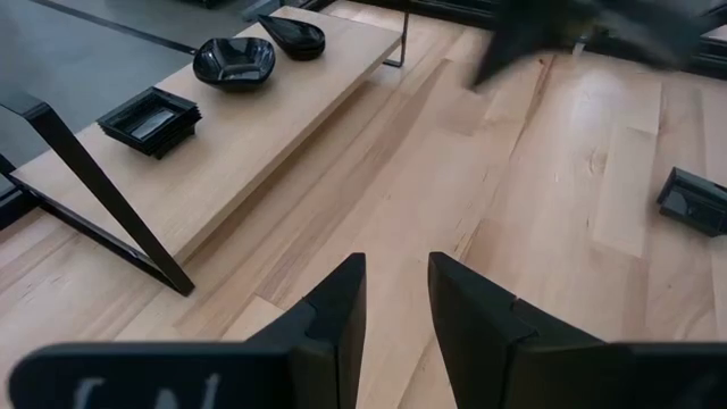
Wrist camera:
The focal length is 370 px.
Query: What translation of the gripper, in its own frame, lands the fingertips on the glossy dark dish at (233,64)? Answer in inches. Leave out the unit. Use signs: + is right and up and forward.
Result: -6.0, 2.6, 12.6
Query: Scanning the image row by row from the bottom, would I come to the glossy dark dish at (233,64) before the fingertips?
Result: No
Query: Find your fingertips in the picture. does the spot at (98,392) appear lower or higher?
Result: Lower
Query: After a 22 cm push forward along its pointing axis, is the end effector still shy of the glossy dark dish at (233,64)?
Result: Yes
